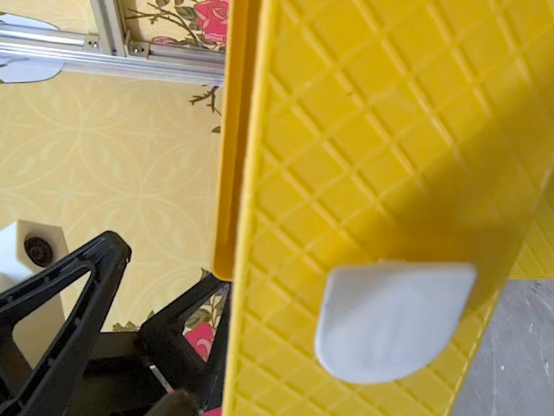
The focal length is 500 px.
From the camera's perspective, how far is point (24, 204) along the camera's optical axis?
2.586ft

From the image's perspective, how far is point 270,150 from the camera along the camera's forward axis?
0.316ft

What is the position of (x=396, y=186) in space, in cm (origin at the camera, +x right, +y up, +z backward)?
(2.6, 0.4, -10.3)

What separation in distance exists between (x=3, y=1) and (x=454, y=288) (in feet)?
2.77

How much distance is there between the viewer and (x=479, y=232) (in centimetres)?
11.2

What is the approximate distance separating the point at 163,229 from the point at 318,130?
71.7 centimetres

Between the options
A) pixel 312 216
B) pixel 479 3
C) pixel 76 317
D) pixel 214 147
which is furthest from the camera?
pixel 214 147

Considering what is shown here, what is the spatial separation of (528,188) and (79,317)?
7.50 inches

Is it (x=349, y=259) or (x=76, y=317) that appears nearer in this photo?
(x=349, y=259)

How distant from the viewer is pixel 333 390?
14.2 centimetres

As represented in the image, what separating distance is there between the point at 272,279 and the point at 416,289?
0.105 ft

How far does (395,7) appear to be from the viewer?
80 mm

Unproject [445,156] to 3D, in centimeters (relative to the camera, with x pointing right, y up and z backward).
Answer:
(3.5, 1.0, -9.9)

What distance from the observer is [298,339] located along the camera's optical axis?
12.8 centimetres

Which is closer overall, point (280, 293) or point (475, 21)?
point (475, 21)

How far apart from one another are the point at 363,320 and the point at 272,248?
0.03m

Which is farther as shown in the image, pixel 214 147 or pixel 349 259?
pixel 214 147

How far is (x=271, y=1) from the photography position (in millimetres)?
79

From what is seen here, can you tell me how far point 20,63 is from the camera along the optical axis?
2.783 ft

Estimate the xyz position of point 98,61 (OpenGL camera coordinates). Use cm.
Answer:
(-27.0, 22.0, -84.0)

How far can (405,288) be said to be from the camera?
11.1 cm

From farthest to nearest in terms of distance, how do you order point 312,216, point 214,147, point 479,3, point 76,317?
point 214,147
point 76,317
point 312,216
point 479,3

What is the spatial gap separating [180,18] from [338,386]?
0.73 metres
